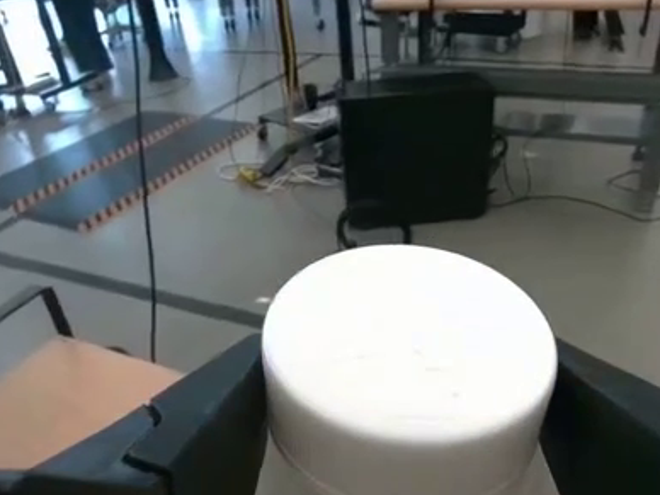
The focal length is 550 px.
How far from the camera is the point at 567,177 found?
2525 millimetres

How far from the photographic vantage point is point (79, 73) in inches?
171.57

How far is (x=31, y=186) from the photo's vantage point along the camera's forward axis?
295.1 cm

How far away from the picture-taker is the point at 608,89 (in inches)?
81.90

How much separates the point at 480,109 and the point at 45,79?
3.44 meters

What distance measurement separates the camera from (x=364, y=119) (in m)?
2.00

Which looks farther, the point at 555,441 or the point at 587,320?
the point at 587,320

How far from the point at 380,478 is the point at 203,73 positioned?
15.363 ft

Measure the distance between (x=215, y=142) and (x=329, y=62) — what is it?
3.725 ft

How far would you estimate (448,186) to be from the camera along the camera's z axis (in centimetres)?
216.5

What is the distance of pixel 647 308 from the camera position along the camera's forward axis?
1739mm

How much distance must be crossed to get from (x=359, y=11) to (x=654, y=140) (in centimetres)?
170.1

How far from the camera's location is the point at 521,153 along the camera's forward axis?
2.77m

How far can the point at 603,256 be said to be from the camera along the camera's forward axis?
1.99 metres

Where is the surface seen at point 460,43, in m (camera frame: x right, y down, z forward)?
(0.916, -1.426, 3.855)

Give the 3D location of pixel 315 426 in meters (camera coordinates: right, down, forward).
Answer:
(-0.002, 0.026, 0.080)

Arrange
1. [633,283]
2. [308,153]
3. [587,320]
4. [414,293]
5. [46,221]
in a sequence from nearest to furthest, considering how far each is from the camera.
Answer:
[414,293]
[587,320]
[633,283]
[46,221]
[308,153]

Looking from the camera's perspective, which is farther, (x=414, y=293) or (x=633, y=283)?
(x=633, y=283)

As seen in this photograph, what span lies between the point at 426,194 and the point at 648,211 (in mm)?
941

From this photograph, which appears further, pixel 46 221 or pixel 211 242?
pixel 46 221

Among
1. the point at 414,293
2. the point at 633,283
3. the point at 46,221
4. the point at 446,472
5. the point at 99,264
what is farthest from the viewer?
the point at 46,221

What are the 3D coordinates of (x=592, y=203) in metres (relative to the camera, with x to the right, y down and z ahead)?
(1.125, -0.188, 2.314)

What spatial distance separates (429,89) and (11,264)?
1.81 m
